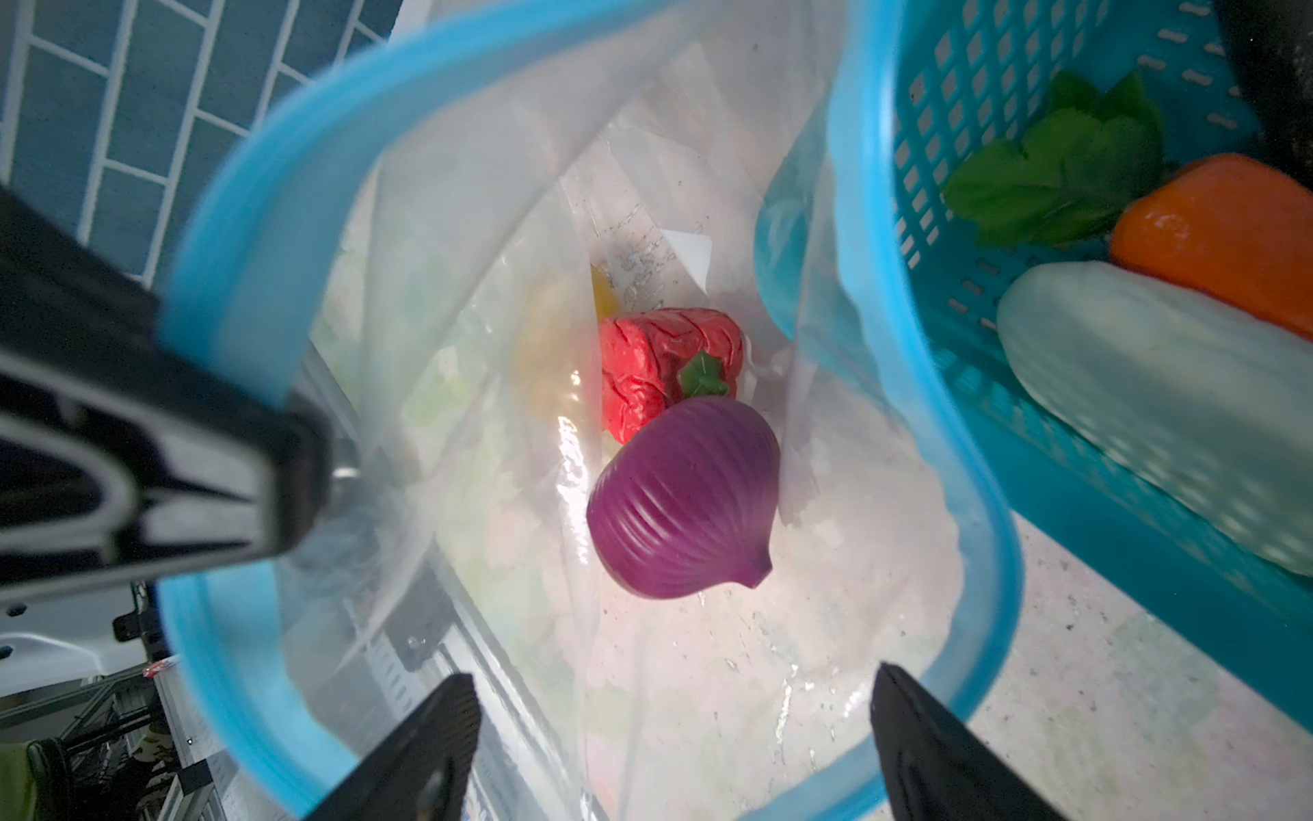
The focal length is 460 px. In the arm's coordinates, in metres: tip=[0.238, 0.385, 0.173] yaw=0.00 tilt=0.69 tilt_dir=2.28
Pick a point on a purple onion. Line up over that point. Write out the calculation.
Purple onion: at (685, 502)
Spot straight below the gripper: (810, 548)
Offset right in the image: about -0.014 m
Offset up in the image: about 0.031 m
Image right, in the arm's axes = (cos(yaw), sin(yaw)) = (cos(0.00), sin(0.00)) = (1.000, 0.000)
Image up, in the arm's axes = (-sin(yaw), cos(yaw)) = (0.000, 1.000)
Move = offset right * image right + offset up * image up = -0.014 * (1.000, 0.000) + 0.031 * (0.000, 1.000) = (-0.014, 0.031) m
Goal = tip + move = (0.238, 0.385) + (-0.014, 0.031) = (0.224, 0.416) m
Length of the move = sqrt((-0.014)^2 + 0.031^2) = 0.034 m
Lined up before the move (within 0.02 m)? 0.034 >= 0.02, so no
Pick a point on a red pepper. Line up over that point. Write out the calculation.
Red pepper: at (660, 363)
Spot straight below the gripper: (810, 548)
Offset right in the image: about -0.045 m
Offset up in the image: about 0.079 m
Image right, in the arm's axes = (cos(yaw), sin(yaw)) = (cos(0.00), sin(0.00)) = (1.000, 0.000)
Image up, in the arm's axes = (-sin(yaw), cos(yaw)) = (0.000, 1.000)
Move = offset right * image right + offset up * image up = -0.045 * (1.000, 0.000) + 0.079 * (0.000, 1.000) = (-0.045, 0.079) m
Goal = tip + move = (0.238, 0.385) + (-0.045, 0.079) = (0.193, 0.464) m
Length of the move = sqrt((-0.045)^2 + 0.079^2) = 0.091 m
Lined up before the move (within 0.02 m)? 0.091 >= 0.02, so no
